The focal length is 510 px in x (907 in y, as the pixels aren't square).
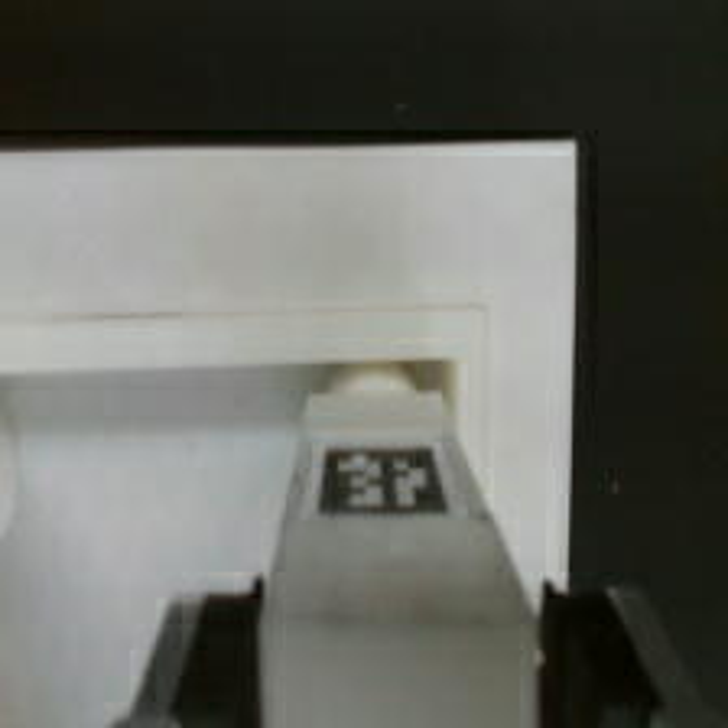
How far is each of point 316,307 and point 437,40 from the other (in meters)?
0.057

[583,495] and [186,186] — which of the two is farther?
[583,495]

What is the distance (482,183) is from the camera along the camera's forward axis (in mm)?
115

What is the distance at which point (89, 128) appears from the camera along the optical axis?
137 millimetres

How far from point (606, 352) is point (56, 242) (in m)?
0.141

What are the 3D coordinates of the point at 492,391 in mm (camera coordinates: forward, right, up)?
(119, 29, -4)

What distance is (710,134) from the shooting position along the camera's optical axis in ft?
0.473

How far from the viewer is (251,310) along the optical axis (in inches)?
4.53

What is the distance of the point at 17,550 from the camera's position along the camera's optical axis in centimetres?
14.4

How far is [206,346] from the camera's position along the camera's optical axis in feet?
0.378

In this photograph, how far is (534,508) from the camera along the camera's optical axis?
12.2cm

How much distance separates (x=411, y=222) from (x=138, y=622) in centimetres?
10.1

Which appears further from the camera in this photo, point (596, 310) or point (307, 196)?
point (596, 310)

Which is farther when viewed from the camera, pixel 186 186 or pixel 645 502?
pixel 645 502

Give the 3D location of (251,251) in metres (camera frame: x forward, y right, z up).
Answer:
(0.114, -0.026, 0.013)

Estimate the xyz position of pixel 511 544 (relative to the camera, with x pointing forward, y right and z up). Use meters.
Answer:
(0.123, 0.034, -0.025)

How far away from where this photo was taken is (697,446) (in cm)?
15.3

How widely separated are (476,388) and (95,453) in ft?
0.339

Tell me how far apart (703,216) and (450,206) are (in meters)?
0.083

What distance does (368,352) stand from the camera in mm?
117

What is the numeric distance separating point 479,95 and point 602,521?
7.9cm
